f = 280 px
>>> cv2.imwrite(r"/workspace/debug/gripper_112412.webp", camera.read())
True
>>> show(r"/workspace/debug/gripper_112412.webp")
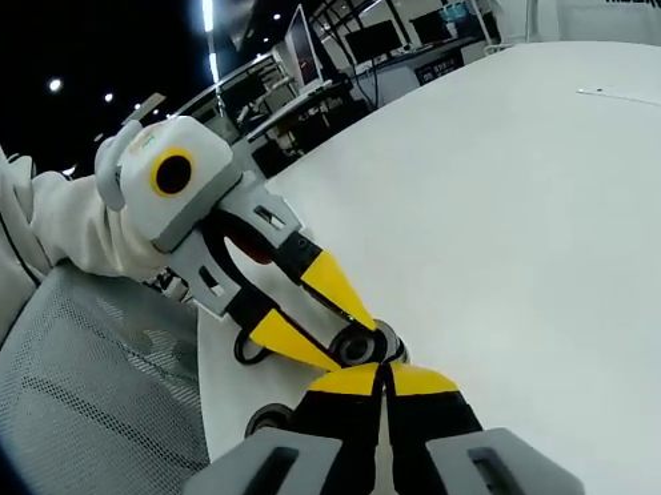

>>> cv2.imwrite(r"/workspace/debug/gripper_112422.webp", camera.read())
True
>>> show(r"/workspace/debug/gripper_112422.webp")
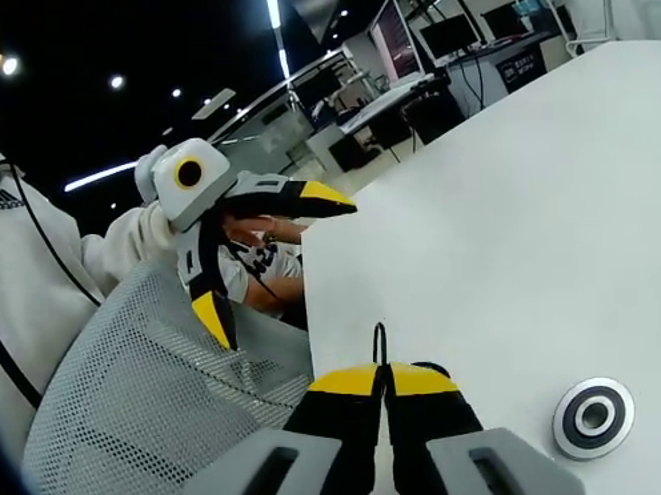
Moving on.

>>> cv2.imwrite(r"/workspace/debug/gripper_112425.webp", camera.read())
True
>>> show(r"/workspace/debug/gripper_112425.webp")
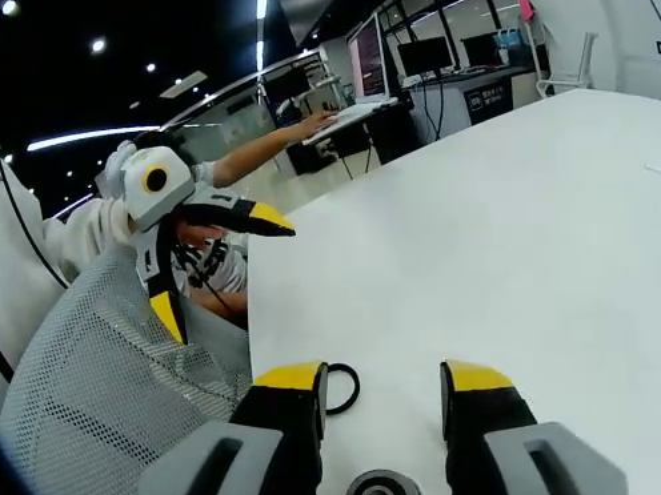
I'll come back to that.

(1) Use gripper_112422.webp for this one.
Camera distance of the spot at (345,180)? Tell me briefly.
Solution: Maybe 372.1 cm.
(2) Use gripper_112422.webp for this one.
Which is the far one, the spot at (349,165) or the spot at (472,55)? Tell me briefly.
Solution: My answer is the spot at (349,165).
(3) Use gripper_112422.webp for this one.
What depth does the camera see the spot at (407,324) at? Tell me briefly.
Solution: The spot at (407,324) sits about 21.3 cm away.
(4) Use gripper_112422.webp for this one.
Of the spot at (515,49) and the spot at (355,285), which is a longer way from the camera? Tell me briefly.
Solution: That's the spot at (515,49).
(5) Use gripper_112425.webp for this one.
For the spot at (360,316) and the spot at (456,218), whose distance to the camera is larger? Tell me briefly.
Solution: It would be the spot at (456,218).
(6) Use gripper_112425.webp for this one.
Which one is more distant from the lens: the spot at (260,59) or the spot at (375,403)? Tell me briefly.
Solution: The spot at (260,59) lies farther out.
